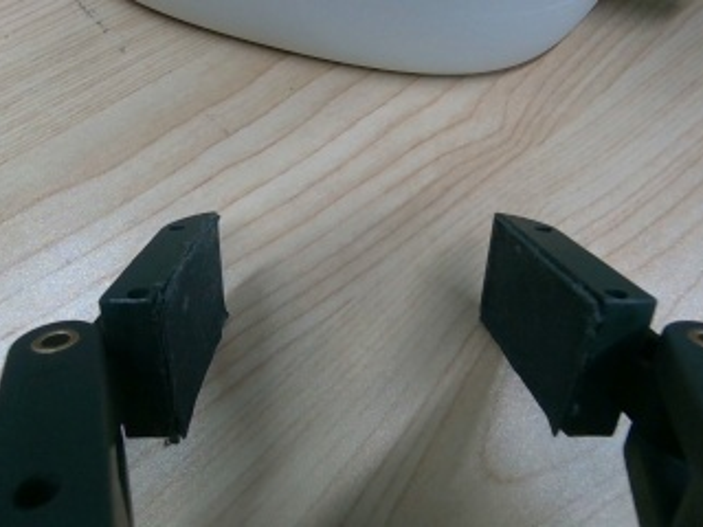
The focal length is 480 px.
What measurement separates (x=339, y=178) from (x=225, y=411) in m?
0.063

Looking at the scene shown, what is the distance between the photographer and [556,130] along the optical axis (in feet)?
0.443

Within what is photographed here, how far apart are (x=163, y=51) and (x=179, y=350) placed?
0.106 metres

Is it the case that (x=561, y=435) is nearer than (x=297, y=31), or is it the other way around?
(x=561, y=435)

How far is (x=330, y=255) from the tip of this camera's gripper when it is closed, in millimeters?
9

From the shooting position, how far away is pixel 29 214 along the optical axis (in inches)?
4.42

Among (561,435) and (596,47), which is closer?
(561,435)

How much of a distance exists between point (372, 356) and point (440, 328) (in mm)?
17

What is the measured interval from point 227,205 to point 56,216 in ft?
0.137

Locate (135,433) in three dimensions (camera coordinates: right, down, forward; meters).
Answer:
(-0.034, 0.026, 0.072)

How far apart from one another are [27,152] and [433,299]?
11.1cm

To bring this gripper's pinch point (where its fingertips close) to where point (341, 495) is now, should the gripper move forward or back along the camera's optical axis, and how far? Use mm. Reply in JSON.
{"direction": "back", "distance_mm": 21}

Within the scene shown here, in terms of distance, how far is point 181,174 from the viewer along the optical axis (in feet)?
0.394

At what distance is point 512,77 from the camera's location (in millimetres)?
143

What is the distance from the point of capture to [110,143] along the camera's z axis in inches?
4.84

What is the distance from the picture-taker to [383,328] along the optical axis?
106mm

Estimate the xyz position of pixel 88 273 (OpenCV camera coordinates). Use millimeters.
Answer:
(-61, 2, 107)

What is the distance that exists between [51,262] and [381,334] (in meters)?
0.078

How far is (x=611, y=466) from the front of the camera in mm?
96

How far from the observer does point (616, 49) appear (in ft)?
0.495

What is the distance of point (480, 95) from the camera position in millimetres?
139

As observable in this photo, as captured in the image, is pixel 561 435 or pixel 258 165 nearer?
pixel 561 435

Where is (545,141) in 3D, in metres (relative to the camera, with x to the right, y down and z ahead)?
(0.053, -0.033, 0.133)

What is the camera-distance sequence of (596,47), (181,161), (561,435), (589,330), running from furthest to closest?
(596,47) → (181,161) → (561,435) → (589,330)

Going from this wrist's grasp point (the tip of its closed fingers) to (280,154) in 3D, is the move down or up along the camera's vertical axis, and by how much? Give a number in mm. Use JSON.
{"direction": "up", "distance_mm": 31}

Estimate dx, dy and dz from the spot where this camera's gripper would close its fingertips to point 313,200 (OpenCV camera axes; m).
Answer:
(-0.013, -0.018, 0.008)

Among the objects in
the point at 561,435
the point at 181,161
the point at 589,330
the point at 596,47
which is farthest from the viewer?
the point at 596,47
